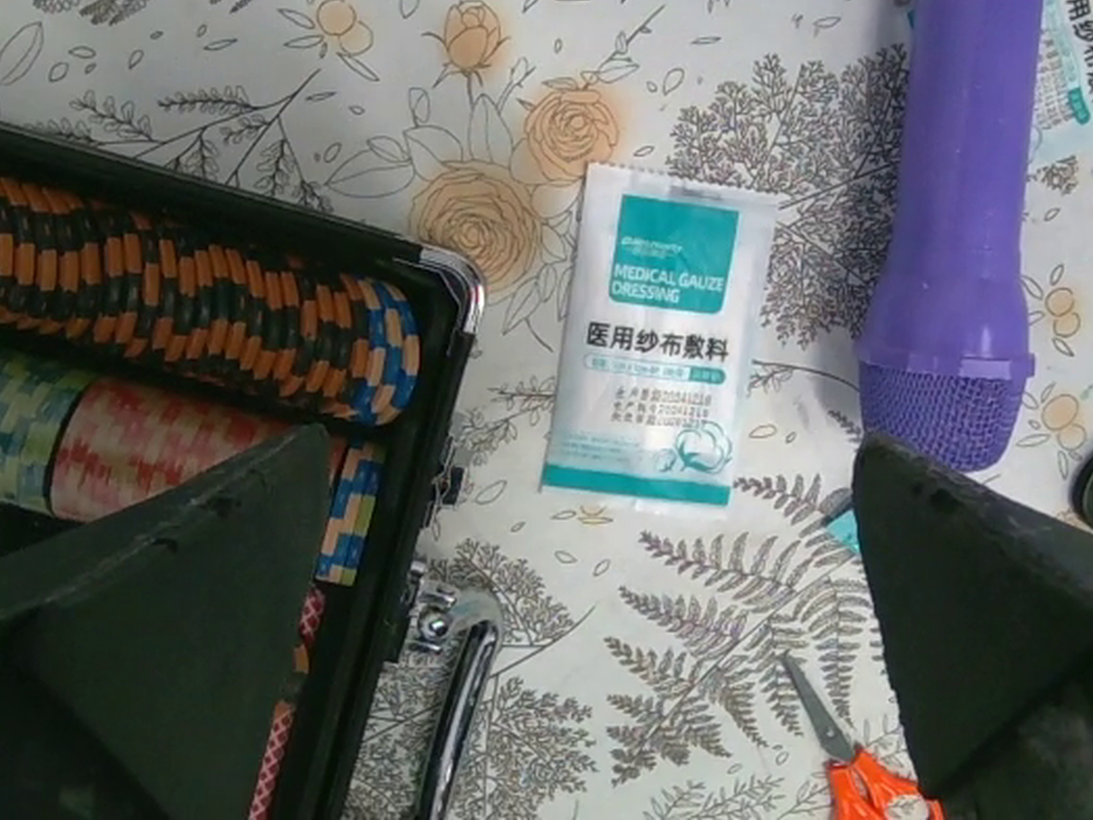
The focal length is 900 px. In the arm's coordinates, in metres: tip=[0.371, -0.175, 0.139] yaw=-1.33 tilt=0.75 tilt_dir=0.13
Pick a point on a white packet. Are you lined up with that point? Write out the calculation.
White packet: pixel (674, 234)
Where the gripper would land if lowered vertically: (548, 336)
Error right in the image ~ 0.037 m
Error up in the image ~ 0.031 m
Image right, in the arm's axes = (cos(yaw), sin(yaw)) = (cos(-1.33), sin(-1.33)) = (0.238, -0.971)
Image up, in the arm's axes = (-sin(yaw), cos(yaw)) = (0.971, 0.238)
Move = error right * image right + error up * image up = 0.037 * (0.238, -0.971) + 0.031 * (0.971, 0.238) = (0.039, -0.029) m
New position = tip + move = (0.371, -0.175) + (0.039, -0.029) = (0.410, -0.204) m
Length of the move = sqrt(0.039**2 + (-0.029)**2) = 0.049 m
Lined up (within 0.02 m)? 0.049 >= 0.02, so no
